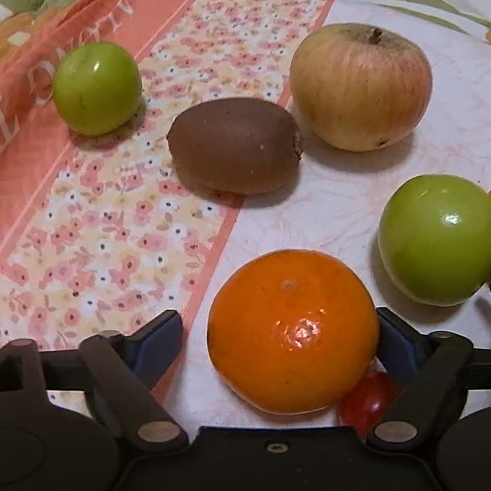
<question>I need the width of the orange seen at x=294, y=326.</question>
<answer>In reality, the orange seen at x=294, y=326 is 58mm wide.</answer>
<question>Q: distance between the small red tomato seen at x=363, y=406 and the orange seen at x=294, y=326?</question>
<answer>The actual distance between the small red tomato seen at x=363, y=406 and the orange seen at x=294, y=326 is close to 42mm.</answer>
